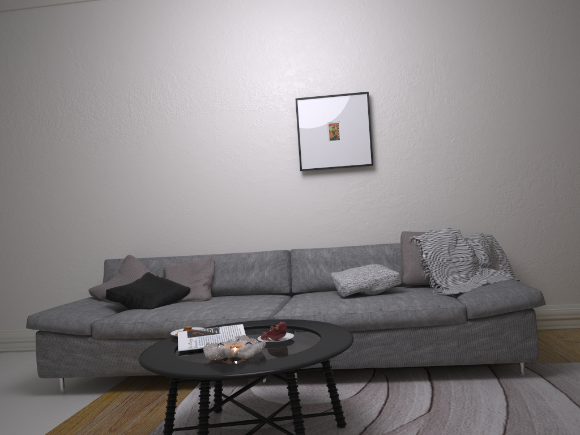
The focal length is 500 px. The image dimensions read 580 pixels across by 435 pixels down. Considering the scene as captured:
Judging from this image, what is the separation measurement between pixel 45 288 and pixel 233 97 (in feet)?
7.51

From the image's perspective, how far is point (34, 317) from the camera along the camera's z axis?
121 inches

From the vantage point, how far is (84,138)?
4.23m

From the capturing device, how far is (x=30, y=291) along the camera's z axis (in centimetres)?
430

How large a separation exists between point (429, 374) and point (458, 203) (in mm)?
1473

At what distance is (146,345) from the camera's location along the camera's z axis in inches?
117

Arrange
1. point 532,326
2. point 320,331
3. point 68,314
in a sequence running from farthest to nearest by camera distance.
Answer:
point 68,314 > point 532,326 > point 320,331

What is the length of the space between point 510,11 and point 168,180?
118 inches

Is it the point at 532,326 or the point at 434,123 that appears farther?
the point at 434,123

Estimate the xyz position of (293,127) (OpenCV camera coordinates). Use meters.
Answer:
(-0.13, -0.73, 4.03)

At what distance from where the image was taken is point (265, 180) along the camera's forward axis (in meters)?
4.06

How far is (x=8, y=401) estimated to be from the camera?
3050 mm

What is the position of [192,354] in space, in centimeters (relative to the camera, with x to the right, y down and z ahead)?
(-50, 58, 215)

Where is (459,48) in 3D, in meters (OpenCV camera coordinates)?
(1.15, -1.31, 3.88)

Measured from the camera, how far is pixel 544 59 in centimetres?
381

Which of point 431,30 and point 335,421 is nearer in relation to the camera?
point 335,421

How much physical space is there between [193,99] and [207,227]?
1053mm

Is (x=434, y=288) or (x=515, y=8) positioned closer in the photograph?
(x=434, y=288)

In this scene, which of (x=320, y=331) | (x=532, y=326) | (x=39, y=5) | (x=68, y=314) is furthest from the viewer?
(x=39, y=5)

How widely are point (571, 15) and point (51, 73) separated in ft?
13.8

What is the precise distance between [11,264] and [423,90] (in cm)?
375

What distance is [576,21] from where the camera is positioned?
378 centimetres

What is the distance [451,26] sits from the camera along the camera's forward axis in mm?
3882
